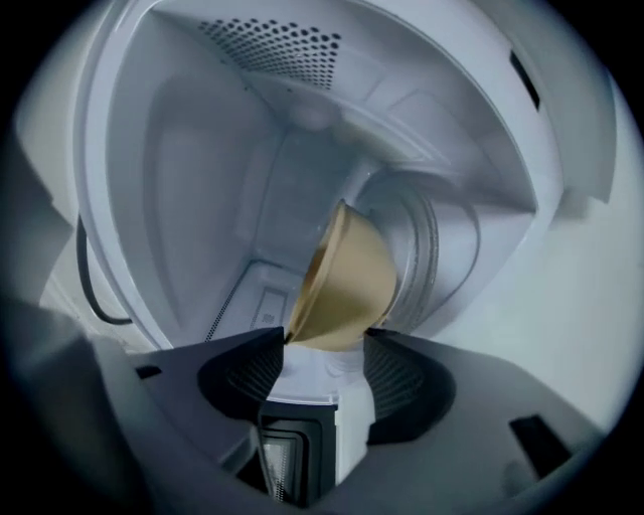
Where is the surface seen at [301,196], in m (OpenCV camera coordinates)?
(-0.043, -0.115, 0.283)

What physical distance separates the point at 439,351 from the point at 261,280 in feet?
1.09

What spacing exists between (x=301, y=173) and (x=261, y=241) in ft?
0.57

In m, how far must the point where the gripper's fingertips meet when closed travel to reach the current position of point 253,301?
0.22

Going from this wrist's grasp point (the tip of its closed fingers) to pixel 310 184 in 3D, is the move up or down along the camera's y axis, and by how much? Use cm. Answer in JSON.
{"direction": "up", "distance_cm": 18.7}

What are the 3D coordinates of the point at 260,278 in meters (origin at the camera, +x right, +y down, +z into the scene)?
(-0.142, 0.051, 0.325)

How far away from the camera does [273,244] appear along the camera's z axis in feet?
1.11

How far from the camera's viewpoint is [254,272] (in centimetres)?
32.5

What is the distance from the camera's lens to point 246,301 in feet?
0.89

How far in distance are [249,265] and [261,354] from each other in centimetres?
30.1

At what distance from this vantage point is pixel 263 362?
65mm

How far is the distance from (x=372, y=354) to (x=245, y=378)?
0.07 meters

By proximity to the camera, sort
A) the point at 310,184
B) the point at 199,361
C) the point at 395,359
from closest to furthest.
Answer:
the point at 199,361 → the point at 395,359 → the point at 310,184

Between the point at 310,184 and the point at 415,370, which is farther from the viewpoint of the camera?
the point at 310,184

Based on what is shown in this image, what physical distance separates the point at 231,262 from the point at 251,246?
0.212 ft

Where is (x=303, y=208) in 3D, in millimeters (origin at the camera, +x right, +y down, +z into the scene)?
(-40, -95, 298)

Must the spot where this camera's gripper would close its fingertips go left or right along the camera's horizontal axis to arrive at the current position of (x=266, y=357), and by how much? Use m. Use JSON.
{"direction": "left", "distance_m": 0.023}

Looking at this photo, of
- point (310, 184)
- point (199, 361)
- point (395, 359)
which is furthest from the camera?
point (310, 184)

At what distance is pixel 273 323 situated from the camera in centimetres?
26.9

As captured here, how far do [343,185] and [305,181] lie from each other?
72 mm

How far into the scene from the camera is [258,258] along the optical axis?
1.140 feet

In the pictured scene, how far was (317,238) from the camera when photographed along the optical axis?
334 mm

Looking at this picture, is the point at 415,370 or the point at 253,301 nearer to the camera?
the point at 415,370

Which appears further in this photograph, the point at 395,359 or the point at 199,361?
the point at 395,359

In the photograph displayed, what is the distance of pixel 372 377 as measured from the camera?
77 mm

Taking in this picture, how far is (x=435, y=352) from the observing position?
2.02 inches

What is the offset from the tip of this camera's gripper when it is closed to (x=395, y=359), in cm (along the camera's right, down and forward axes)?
(4.1, -0.4, -4.7)
